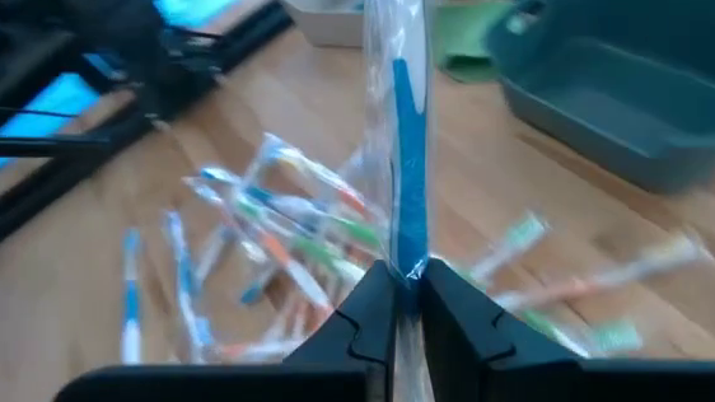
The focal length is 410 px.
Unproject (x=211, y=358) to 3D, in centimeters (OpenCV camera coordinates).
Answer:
(-12.3, 13.3, 34.9)

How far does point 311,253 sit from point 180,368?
31.8 cm

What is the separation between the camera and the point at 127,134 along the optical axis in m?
0.59

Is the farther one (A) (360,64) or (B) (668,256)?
(A) (360,64)

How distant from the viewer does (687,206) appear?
11.40 inches

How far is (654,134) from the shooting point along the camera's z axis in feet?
1.07

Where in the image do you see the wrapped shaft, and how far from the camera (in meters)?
[402,263], 0.093 meters

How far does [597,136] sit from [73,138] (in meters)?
0.62

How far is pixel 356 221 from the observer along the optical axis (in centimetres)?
34.5

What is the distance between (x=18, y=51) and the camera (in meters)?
0.77

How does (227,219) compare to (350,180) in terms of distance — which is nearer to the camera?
(350,180)

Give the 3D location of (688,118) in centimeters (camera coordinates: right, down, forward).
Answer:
(26.8, -6.6, 32.2)

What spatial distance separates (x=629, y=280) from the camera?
10.82 inches

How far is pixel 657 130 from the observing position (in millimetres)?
328

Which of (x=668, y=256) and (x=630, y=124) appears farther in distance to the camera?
(x=630, y=124)

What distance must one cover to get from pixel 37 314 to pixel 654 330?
589 millimetres

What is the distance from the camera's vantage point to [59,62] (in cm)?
76.9

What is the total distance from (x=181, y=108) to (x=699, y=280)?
0.61m
